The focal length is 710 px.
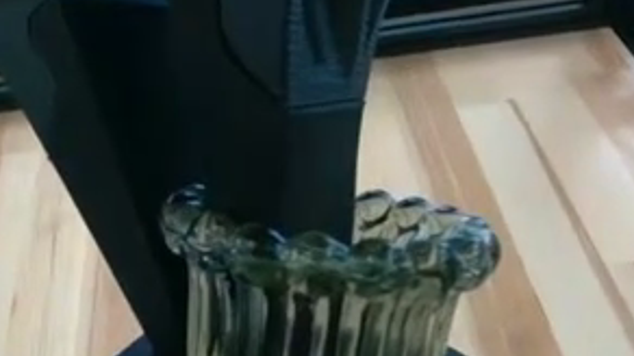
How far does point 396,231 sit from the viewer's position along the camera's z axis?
0.277ft

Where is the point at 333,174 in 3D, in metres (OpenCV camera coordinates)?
(0.002, 0.000, 0.080)

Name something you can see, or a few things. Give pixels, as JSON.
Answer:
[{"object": "ribbed grey-green glass candle holder", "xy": [324, 354]}]

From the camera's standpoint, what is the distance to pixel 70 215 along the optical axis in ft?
1.58

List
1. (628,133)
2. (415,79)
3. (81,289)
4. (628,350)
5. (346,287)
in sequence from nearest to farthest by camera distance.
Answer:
1. (346,287)
2. (628,350)
3. (81,289)
4. (628,133)
5. (415,79)

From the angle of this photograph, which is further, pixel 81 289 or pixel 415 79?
pixel 415 79

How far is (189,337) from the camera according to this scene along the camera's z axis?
8.5 cm

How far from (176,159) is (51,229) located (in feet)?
1.39

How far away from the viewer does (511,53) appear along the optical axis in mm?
602

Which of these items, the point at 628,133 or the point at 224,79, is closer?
the point at 224,79

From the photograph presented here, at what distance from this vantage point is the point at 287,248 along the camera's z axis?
75 mm

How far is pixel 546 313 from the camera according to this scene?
41.0 cm

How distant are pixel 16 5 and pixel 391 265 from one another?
0.171ft

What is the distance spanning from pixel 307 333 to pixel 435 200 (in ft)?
1.36

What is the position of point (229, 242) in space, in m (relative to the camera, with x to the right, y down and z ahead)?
(-0.010, 0.007, 0.077)

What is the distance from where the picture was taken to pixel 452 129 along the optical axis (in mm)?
533

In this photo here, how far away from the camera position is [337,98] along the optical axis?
0.258 feet

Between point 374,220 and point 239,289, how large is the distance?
21 mm
